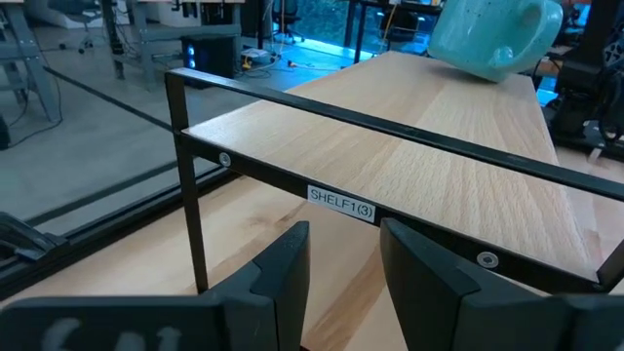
[request] Relative to where the hand is now, is the teal mug located at (494, 34) left or right?
A. left
B. right
[reply] B.
[request] How much more must the gripper move forward for its fingers to be level with the teal mug located at (494, 34)?
A. 23.8 centimetres
B. 47.9 centimetres
C. 11.9 centimetres
[reply] A.
[request] In the hand cam, gripper up or down to aim squarely at the teal mug located at (494, 34)?
A. up
B. down
[reply] A.
